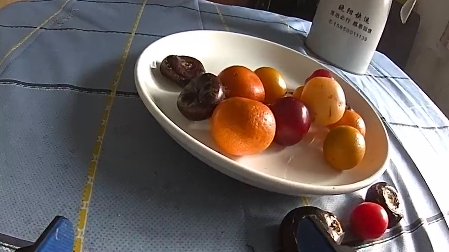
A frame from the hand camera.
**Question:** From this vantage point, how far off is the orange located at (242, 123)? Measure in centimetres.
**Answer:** 17.6 centimetres

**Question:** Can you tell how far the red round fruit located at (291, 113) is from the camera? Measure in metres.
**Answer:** 0.205 metres

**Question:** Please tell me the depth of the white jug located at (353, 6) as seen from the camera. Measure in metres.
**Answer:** 0.364 metres

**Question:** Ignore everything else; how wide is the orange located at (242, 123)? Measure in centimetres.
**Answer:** 4.6 centimetres

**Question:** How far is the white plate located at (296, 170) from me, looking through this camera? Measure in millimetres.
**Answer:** 204 millimetres

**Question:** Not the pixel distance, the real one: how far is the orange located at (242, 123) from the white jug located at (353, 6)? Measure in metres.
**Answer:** 0.385 metres

